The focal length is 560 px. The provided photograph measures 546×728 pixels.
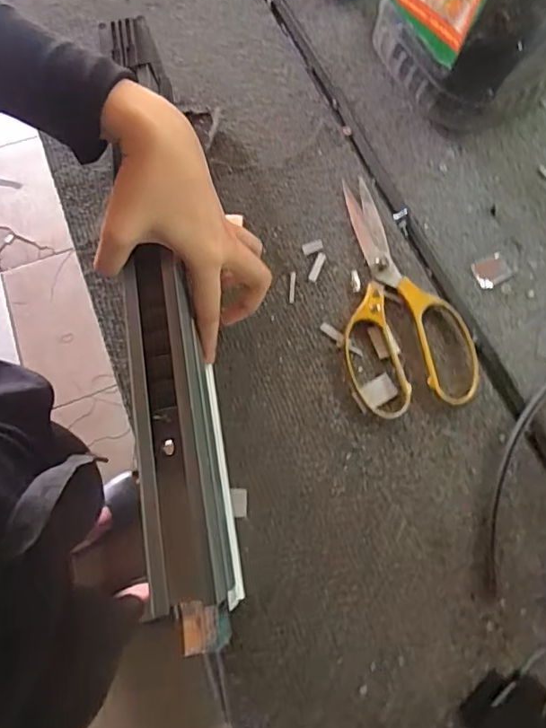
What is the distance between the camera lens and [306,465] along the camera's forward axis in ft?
1.337

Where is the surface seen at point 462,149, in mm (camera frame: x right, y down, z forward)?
(168, -198, 469)

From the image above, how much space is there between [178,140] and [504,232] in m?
0.287

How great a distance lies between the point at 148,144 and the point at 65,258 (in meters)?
1.269

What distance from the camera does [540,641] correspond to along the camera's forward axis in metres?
0.394

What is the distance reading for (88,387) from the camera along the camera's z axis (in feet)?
4.516

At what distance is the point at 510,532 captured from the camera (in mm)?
407

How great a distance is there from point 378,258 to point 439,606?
0.236 metres

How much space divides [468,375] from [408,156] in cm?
19.1

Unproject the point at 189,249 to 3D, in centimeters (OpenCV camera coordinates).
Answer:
(-5.2, -7.6, 33.3)

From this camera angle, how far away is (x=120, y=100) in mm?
285

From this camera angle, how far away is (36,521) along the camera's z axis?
0.413 metres

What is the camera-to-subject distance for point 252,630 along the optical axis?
0.384 metres

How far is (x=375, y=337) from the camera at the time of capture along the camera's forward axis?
1.394ft

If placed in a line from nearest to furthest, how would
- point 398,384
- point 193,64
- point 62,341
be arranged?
point 398,384
point 193,64
point 62,341

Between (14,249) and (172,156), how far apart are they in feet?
4.336

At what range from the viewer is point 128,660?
118.8 cm

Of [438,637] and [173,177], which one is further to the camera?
[438,637]

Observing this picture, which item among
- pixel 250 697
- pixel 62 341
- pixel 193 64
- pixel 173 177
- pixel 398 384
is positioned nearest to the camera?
pixel 173 177

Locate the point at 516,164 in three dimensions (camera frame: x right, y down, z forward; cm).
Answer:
(21.4, -18.3, 47.0)

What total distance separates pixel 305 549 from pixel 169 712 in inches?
38.51

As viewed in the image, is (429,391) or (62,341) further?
(62,341)

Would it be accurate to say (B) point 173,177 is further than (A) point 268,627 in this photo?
No
